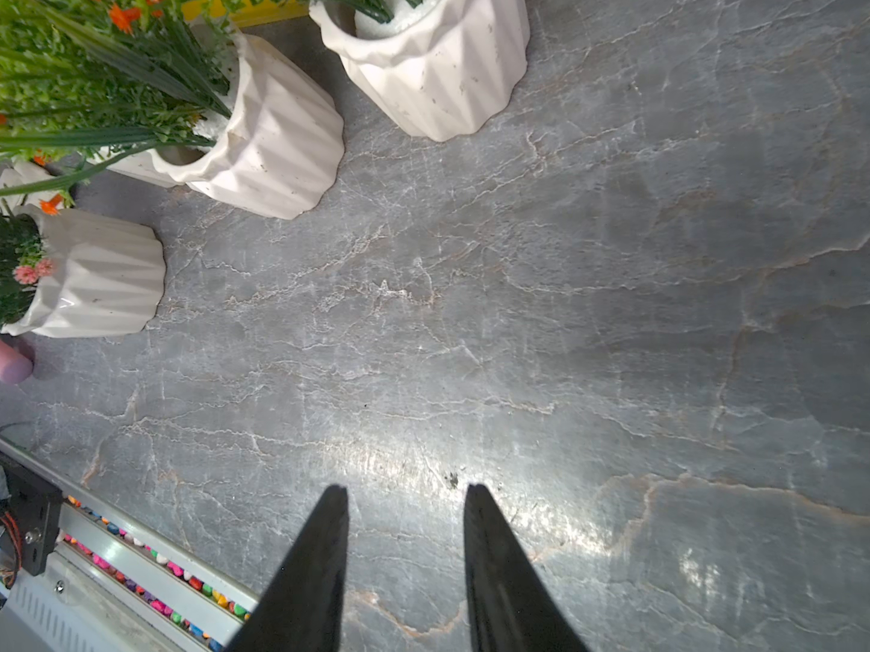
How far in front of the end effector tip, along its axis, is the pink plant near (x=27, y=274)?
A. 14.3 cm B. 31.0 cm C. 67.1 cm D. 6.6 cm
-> A
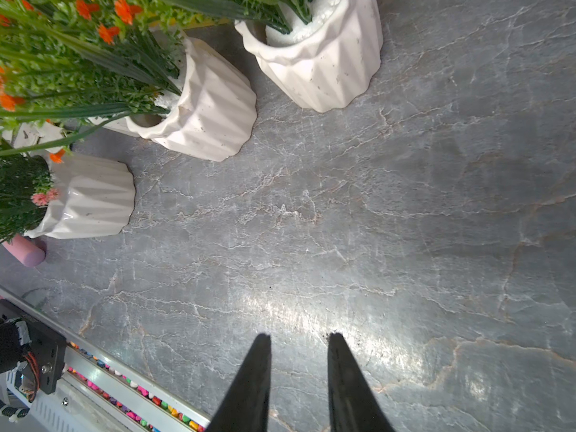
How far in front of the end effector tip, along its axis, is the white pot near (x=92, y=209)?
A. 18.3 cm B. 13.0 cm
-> A
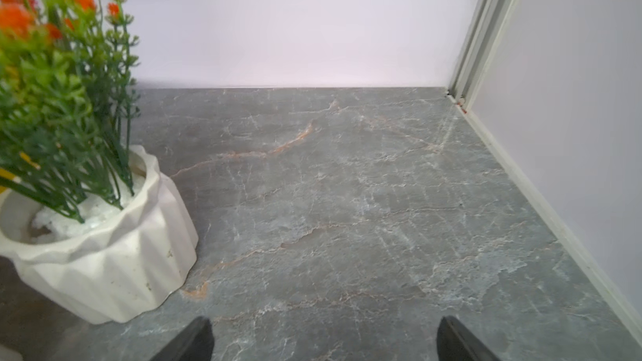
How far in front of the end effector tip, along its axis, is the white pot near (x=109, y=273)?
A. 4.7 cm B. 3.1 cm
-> A
